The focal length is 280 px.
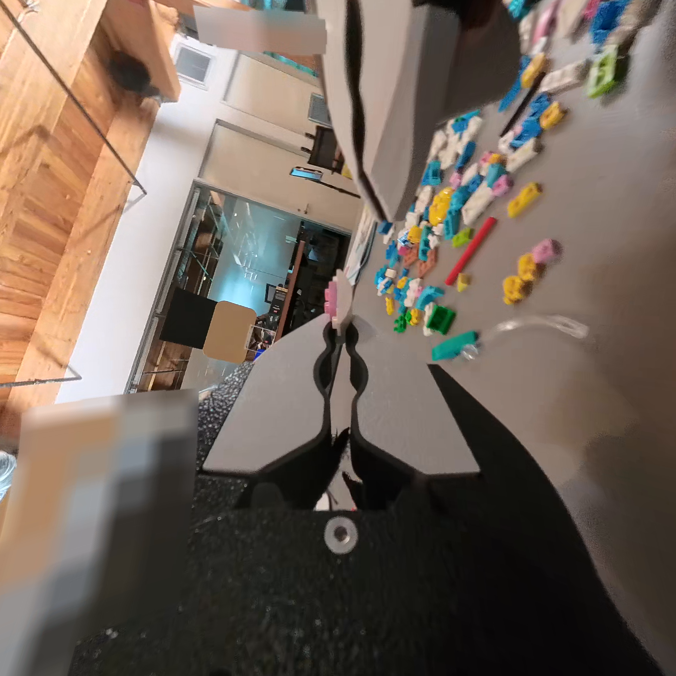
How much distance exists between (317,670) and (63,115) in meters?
4.583

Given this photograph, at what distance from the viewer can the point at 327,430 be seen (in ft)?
0.241

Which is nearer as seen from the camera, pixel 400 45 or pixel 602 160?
pixel 400 45

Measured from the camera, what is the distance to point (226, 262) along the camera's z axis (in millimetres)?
3888

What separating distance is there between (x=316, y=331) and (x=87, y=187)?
4.797 meters

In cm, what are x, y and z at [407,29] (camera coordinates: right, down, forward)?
(1.8, -7.9, 7.3)

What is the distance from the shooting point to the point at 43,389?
10.386 ft

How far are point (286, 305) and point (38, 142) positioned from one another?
261.1 centimetres

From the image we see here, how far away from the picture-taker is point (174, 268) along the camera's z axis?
147.91 inches

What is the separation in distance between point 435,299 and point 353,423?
0.161m

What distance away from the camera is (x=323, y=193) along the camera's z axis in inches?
167.57

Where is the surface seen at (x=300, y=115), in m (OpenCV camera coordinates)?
(-0.556, -3.327, 4.244)

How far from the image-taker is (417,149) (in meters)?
0.091

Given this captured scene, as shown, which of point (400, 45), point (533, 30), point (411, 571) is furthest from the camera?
point (533, 30)

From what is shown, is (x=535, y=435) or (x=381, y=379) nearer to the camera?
(x=381, y=379)

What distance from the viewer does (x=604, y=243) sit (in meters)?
0.103

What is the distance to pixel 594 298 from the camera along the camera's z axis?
10.1 centimetres
